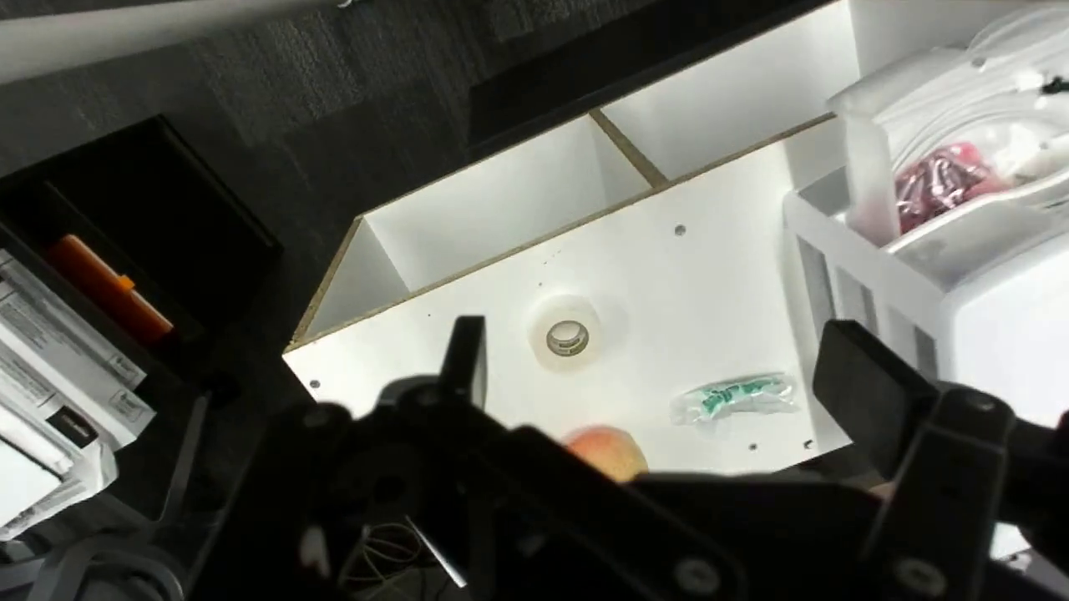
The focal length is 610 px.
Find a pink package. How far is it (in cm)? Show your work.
Location: (948, 178)
Edges: (897, 201), (983, 163)
Span in the image = √((983 - 897)² + (201 - 163)²) = 94 px
Real span ≈ 5.5 cm
Distance = focal length × real span / span in the image = 610 × 5.5 / 94 = 35.7 cm
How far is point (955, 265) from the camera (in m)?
0.29
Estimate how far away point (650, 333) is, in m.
0.47
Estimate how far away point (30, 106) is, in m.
1.11
